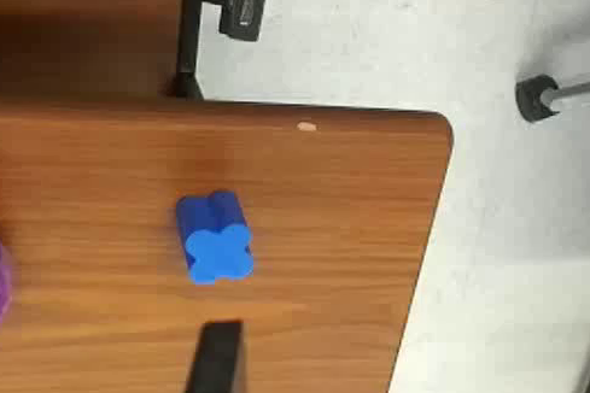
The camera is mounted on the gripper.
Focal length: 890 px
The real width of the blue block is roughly 0.04 m.
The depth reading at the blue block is 0.47 m.
